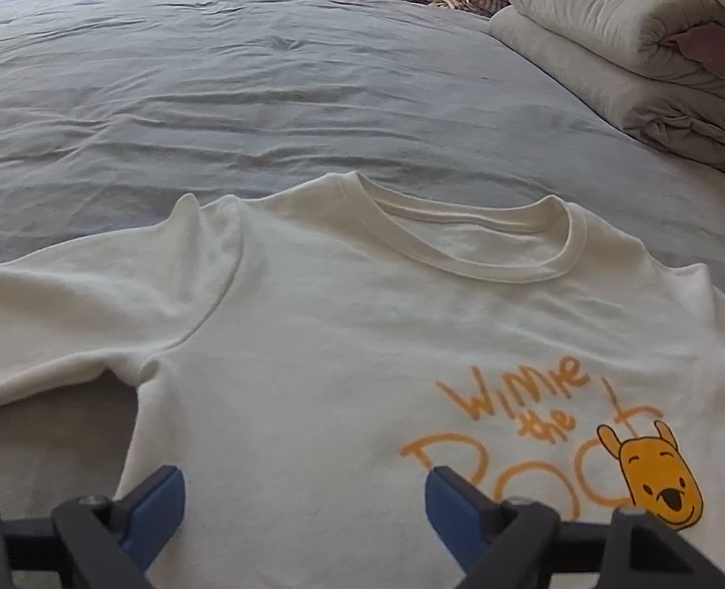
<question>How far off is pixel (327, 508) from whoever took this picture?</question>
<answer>The distance from the camera to pixel (327, 508) comes out to 6.3 in.</answer>
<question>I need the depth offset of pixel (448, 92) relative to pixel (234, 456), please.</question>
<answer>Subtracting the depth of pixel (234, 456) from that of pixel (448, 92) gives 16.1 in.</answer>
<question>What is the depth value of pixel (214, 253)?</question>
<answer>Looking through the camera, pixel (214, 253) is about 9.8 in away.</answer>
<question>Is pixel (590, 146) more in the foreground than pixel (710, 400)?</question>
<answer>no</answer>
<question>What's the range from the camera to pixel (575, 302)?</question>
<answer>Pixel (575, 302) is at a depth of 11.1 in.</answer>
